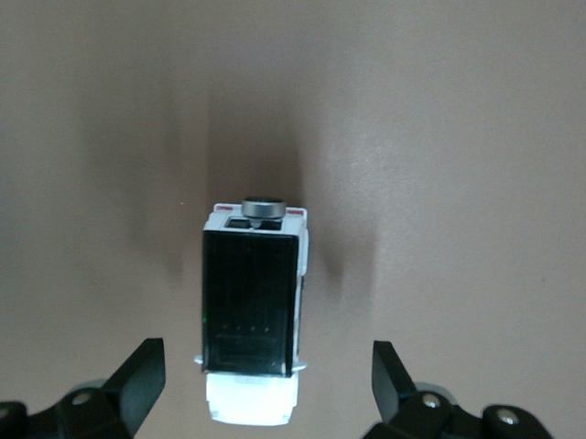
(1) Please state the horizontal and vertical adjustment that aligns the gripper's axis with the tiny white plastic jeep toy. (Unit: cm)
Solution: Left by 0.7 cm and up by 5.3 cm
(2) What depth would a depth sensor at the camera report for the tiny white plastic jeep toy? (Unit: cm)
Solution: 15.7 cm
